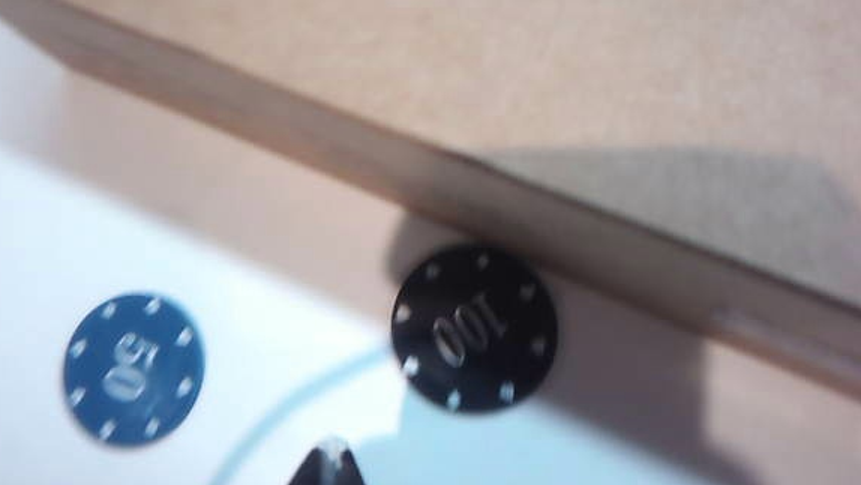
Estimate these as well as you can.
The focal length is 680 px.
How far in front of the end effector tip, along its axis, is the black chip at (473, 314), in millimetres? 60 mm.
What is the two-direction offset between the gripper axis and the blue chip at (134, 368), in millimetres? In the end effector's frame, pointing the fingers straight at the blue chip at (134, 368) calls for a shift of 59 mm to the left and 50 mm down.
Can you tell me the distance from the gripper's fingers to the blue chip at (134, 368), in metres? roughly 0.099 m
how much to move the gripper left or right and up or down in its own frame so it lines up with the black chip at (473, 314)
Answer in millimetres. The gripper should go 26 mm to the right and 28 mm down.
